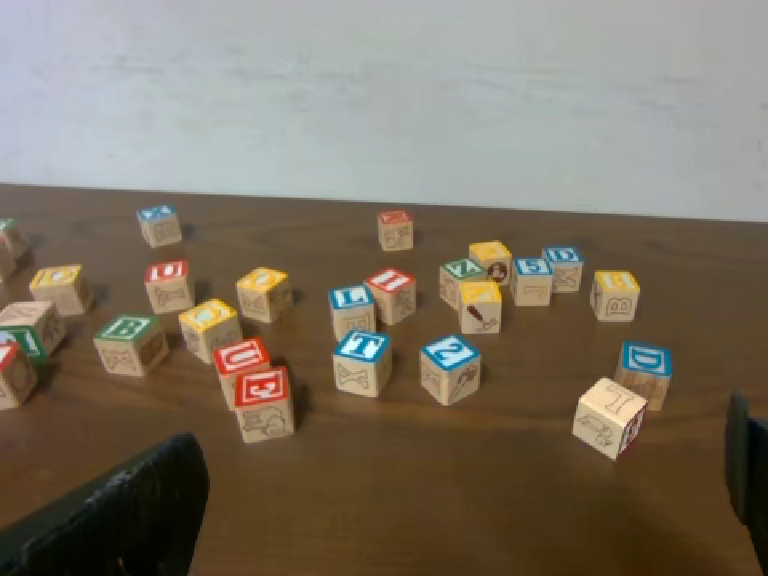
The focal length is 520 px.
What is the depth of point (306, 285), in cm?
46.1
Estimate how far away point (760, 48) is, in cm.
51.4
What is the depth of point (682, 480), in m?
0.293
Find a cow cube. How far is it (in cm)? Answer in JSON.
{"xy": [210, 322], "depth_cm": 35.7}
